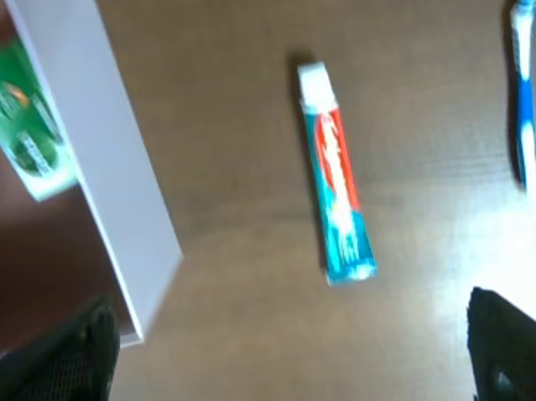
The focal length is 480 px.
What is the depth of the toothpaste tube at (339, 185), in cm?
32.3
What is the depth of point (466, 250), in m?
0.326
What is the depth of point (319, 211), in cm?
32.1
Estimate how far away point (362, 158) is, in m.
0.310
